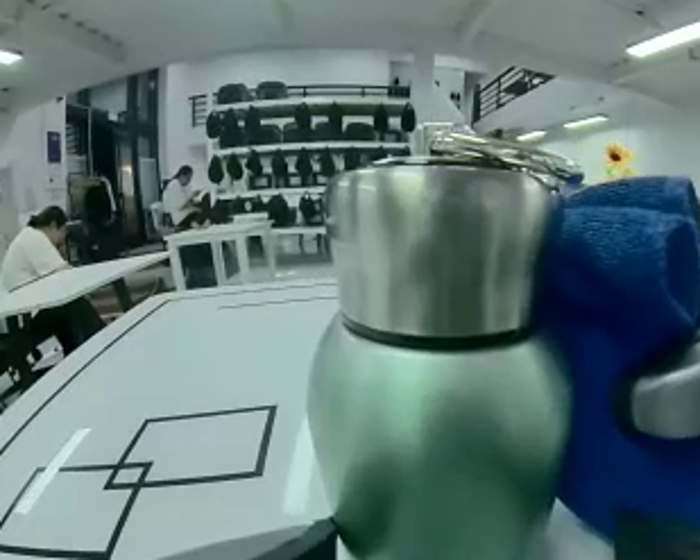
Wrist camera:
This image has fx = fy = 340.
From the surface at (472,193), how far is the surface at (291,125)?
A: 182.0 cm
B: 370.3 cm
C: 1533.2 cm
D: 753.5 cm
-> B
From the surface at (234,413), how far is the surface at (617,427)?
A: 13.8 cm
B: 22.4 cm
C: 8.5 cm
-> B
From the surface at (218,159), how far is the surface at (524,200)?
A: 1044.0 cm
B: 228.4 cm
C: 379.1 cm
D: 629.1 cm
-> C
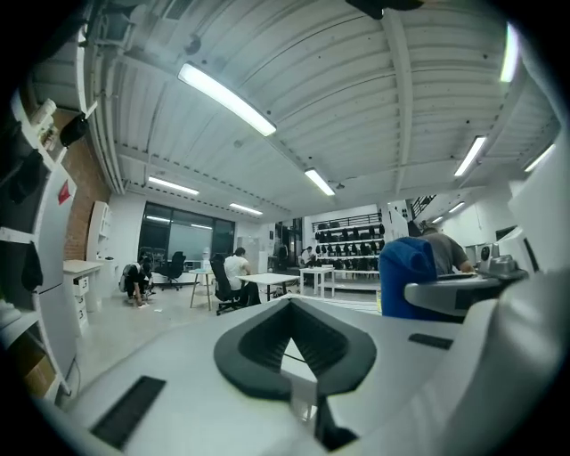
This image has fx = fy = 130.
From the surface at (203,280), how far is the surface at (273,185)?
A: 367.4 cm
B: 202.9 cm
-> A
From the surface at (308,142), how far is the surface at (293,157)?
A: 39.8 cm
B: 8.7 cm
C: 85.2 cm
D: 18.6 cm
-> A
From the surface at (315,281), how far is the surface at (238,187)?
A: 587.3 cm
B: 338.5 cm
C: 1767.8 cm
D: 1018.9 cm
-> B
